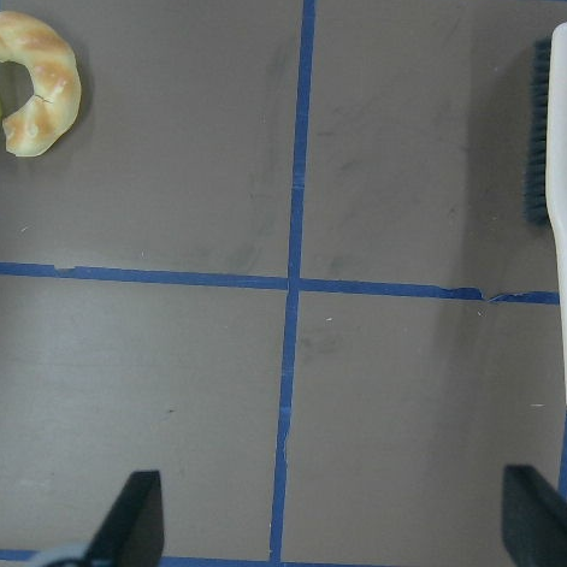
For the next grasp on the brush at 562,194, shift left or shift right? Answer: Looks like right.
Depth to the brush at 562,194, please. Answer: Approximately 394 mm.
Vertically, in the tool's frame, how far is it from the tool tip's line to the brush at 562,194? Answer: It's 96 mm up.
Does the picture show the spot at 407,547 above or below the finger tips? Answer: In the picture, the spot at 407,547 is below the finger tips.
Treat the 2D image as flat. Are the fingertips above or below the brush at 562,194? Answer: In the 2D image, the fingertips are below the brush at 562,194.
